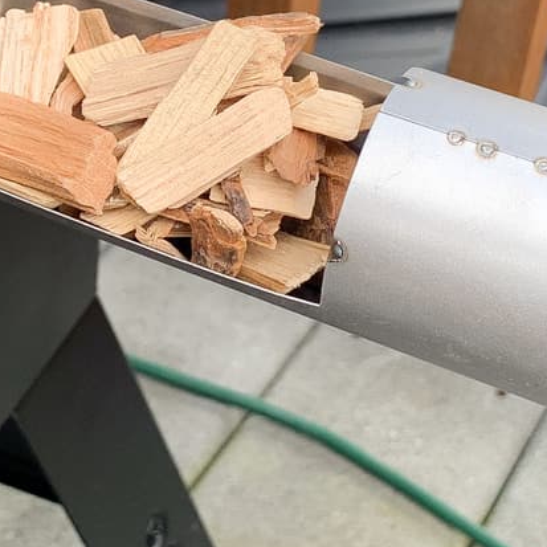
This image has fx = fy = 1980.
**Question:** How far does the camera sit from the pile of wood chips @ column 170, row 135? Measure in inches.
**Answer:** 22.3in.

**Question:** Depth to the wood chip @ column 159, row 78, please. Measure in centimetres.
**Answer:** 58.2cm.

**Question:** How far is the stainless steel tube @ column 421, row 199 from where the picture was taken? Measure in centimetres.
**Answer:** 51.9cm.

